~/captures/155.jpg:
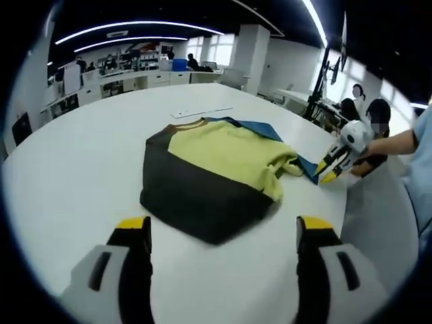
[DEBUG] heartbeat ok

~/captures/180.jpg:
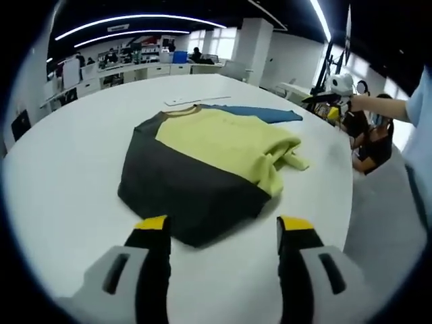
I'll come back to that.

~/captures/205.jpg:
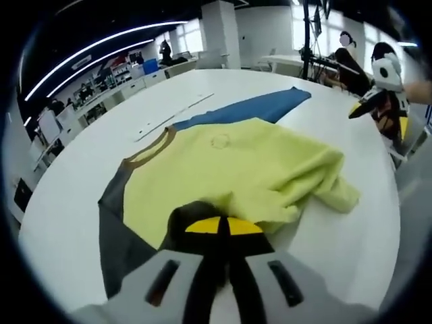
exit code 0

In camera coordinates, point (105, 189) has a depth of 0.19 m.
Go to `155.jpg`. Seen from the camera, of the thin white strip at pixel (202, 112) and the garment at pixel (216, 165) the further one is the thin white strip.
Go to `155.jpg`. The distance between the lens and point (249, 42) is 3.28 m.
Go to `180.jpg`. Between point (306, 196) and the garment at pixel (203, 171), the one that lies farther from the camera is point (306, 196).
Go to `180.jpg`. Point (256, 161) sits 0.19 m from the camera.
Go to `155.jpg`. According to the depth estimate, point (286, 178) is 0.30 m from the camera.
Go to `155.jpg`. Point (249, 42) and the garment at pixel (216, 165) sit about 4.80 m from each other.
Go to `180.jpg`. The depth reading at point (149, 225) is 0.09 m.
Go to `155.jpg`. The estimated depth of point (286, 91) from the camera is 2.26 m.
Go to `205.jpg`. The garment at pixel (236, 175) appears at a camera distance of 0.18 m.
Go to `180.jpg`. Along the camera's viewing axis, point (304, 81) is 3.64 m out.
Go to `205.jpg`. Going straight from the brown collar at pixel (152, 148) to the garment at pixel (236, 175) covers 0.18 m.
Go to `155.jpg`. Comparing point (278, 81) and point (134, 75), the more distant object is point (278, 81).
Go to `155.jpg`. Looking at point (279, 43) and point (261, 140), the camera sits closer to point (261, 140).
